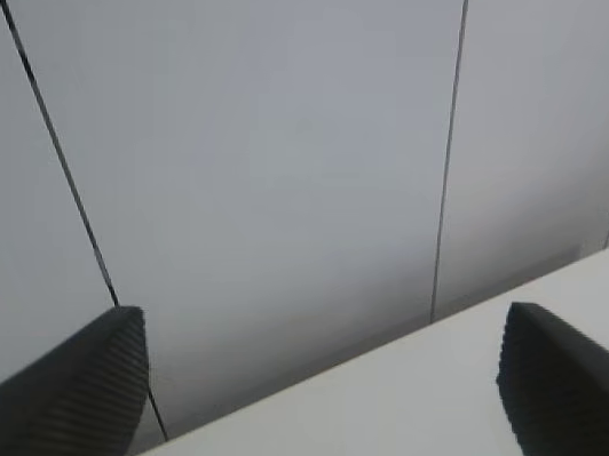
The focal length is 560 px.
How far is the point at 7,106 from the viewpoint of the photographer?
1.309ft

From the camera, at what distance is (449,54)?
546mm

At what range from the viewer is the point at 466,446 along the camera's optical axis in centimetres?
56.5

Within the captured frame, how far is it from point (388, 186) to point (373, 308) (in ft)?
0.614

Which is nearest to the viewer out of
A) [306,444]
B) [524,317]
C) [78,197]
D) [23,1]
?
[524,317]

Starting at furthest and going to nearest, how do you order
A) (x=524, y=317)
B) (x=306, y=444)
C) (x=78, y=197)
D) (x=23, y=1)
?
(x=306, y=444) → (x=78, y=197) → (x=23, y=1) → (x=524, y=317)

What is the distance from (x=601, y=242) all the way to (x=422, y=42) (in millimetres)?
558

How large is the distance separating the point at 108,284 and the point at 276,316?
0.202m

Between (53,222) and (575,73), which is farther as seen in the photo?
(575,73)

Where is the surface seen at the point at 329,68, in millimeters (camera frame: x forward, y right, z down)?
(496, 22, -143)

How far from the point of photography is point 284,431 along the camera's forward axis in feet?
1.979

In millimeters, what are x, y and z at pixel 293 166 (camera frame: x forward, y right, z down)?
(542, -11, -60)

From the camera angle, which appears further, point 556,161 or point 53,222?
point 556,161

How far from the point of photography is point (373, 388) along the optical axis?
0.627 m

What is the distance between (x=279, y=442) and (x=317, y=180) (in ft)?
0.891

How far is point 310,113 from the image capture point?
0.515m

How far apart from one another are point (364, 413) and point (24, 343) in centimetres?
33.7

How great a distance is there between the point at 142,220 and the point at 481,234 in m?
0.453

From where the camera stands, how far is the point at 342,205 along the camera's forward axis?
60.4 cm

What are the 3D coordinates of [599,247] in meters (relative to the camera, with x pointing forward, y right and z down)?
(0.902, 0.472, 0.031)

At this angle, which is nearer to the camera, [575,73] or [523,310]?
[523,310]

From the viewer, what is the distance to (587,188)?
79.4 cm

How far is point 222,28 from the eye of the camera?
17.02 inches
